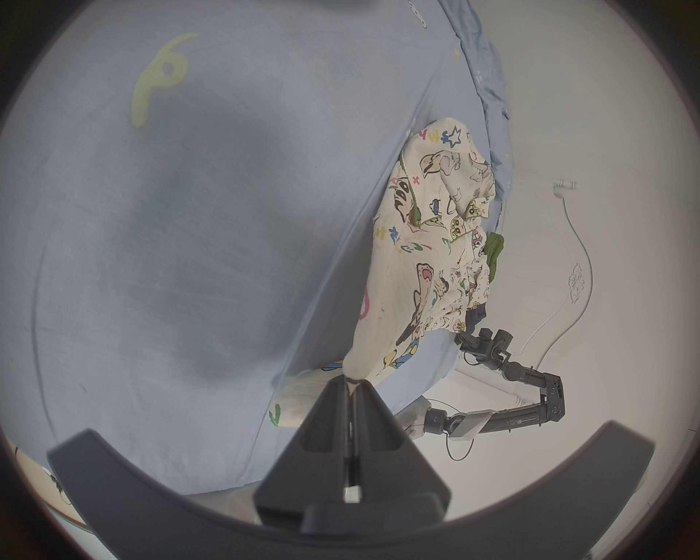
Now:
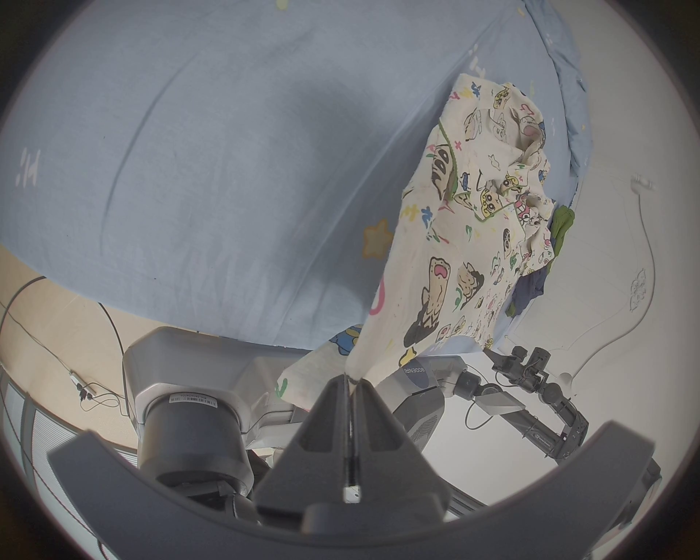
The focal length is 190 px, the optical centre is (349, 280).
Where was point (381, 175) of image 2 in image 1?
[313, 328]
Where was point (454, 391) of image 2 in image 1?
[424, 430]
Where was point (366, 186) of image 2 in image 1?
[299, 347]
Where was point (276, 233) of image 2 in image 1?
[217, 422]
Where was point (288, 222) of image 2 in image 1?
[225, 411]
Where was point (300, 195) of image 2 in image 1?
[229, 387]
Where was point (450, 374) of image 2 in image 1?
[416, 417]
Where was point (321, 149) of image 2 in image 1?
[238, 337]
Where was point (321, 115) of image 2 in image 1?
[226, 298]
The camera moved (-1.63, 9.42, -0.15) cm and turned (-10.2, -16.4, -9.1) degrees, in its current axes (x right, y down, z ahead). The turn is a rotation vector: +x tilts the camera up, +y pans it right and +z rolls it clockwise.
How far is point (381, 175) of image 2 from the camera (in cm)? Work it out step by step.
Same point in image 1: (313, 328)
Lens distortion: too large to triangulate
Estimated depth ≈ 14.1 cm
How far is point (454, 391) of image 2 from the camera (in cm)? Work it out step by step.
Same point in image 1: (424, 430)
Lens distortion: too large to triangulate
Estimated depth ≈ 49.0 cm
